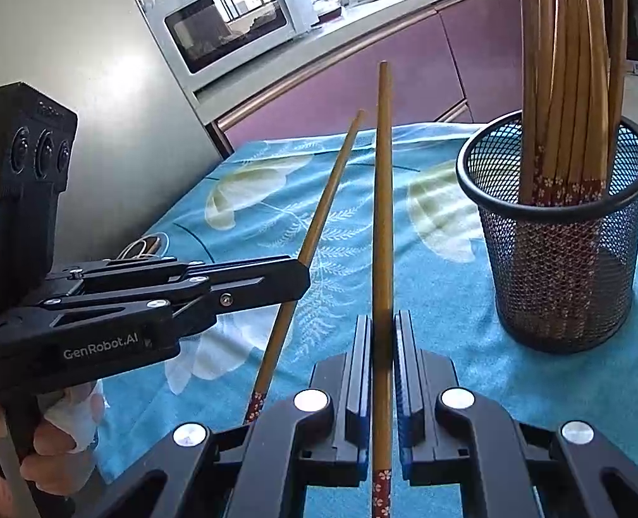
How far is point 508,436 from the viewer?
6.4 cm

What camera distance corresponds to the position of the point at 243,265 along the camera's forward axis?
0.166 m

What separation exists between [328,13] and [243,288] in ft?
4.012

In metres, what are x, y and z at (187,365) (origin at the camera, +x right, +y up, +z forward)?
(-0.109, -0.087, 0.296)

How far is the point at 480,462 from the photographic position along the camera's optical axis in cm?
5.9

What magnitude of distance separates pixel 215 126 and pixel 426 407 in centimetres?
75.3

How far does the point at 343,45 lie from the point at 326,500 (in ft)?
2.955

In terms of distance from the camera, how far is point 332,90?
0.836m

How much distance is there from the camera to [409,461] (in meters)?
0.070

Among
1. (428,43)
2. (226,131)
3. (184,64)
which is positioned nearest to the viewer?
(226,131)

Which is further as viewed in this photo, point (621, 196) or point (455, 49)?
point (455, 49)

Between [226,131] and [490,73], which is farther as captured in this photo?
[490,73]

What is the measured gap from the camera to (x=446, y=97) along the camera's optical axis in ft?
3.428

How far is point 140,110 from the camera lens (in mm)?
549

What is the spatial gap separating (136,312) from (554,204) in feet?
0.603

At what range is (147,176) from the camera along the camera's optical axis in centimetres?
58.6

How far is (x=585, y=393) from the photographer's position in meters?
0.146

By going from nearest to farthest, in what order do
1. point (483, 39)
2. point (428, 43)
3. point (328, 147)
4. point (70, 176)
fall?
point (328, 147), point (70, 176), point (428, 43), point (483, 39)

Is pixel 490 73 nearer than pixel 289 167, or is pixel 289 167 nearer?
pixel 289 167

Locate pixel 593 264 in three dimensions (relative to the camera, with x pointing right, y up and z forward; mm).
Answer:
(108, -4, 127)

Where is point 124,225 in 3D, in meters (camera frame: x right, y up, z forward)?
(-0.325, 0.049, 0.585)

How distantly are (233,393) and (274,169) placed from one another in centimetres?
32.0

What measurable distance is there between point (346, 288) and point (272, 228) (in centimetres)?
13.1
